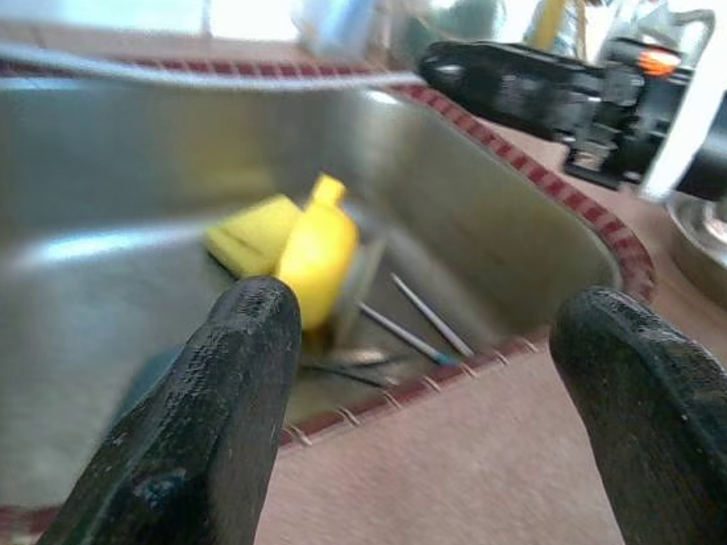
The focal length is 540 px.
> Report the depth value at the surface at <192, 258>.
Around 18.7 inches.
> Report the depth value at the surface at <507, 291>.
Around 17.8 inches.
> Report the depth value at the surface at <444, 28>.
Around 18.9 inches.
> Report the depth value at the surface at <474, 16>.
Around 19.3 inches.
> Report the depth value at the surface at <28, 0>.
Around 15.8 inches.
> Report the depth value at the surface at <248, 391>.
Around 2.8 inches.
